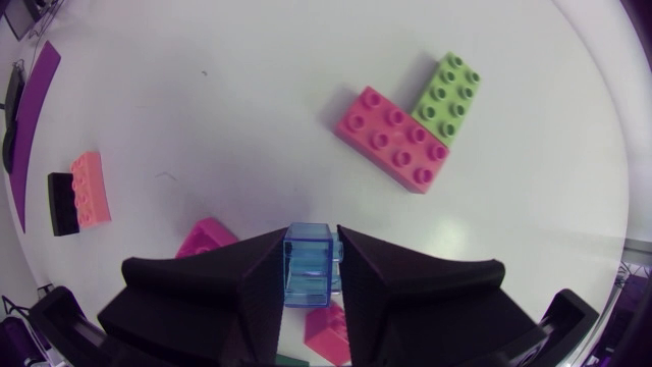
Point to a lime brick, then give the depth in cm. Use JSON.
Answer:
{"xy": [447, 94], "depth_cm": 12.2}

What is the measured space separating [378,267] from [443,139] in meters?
0.093

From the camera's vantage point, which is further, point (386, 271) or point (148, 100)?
point (148, 100)

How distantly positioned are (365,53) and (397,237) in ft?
0.405

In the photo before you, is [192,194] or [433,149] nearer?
[433,149]

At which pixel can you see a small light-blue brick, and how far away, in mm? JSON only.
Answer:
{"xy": [308, 251], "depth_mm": 102}

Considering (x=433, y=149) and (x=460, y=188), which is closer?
(x=433, y=149)

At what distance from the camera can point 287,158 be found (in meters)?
0.139

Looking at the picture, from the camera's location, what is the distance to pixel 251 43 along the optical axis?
0.142 meters

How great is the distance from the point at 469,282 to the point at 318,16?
176mm

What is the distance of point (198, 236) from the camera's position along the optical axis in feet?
0.379

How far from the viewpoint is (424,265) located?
60 millimetres

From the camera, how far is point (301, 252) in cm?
10.2

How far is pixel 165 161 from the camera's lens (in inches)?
5.48

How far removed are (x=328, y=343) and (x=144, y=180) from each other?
0.166 metres

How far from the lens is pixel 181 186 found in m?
0.139

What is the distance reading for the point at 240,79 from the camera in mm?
141

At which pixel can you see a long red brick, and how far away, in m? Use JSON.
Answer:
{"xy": [392, 140], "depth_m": 0.120}

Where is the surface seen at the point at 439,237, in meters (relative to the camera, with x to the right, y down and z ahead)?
(0.083, 0.044, 0.138)

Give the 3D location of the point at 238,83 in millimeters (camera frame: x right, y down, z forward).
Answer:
(-52, -59, 141)
